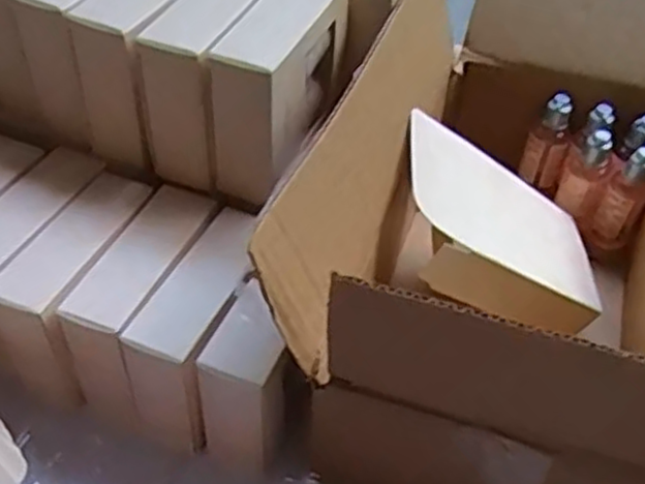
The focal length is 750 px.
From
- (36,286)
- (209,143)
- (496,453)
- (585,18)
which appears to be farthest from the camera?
(585,18)

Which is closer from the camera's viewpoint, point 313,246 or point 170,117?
point 313,246

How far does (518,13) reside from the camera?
1.771 ft

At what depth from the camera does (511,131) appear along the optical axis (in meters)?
0.563

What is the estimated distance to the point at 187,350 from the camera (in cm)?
36.2

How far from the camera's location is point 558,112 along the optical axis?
1.778 feet

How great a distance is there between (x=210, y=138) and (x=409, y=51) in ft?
0.446

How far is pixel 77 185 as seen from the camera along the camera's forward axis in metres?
0.439

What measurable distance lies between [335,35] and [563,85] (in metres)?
0.188

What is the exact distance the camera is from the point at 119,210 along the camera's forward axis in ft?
1.383

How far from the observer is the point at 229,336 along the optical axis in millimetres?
367

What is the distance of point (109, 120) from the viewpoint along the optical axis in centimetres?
42.9

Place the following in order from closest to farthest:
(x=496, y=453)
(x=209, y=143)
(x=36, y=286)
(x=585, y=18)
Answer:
(x=496, y=453), (x=36, y=286), (x=209, y=143), (x=585, y=18)

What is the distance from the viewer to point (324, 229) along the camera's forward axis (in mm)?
356

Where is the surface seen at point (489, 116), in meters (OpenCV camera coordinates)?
(0.125, -0.094, 0.561)

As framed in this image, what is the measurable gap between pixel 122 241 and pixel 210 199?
0.059 metres

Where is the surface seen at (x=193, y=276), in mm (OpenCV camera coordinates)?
(-67, 18, 390)

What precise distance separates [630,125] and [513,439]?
11.62 inches

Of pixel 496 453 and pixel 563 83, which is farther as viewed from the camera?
pixel 563 83

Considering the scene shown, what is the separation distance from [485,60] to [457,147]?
4.24 inches

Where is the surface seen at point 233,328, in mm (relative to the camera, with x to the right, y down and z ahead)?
(-44, 43, 372)

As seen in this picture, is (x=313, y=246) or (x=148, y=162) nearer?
(x=313, y=246)

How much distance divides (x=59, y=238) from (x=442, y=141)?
23.3 cm
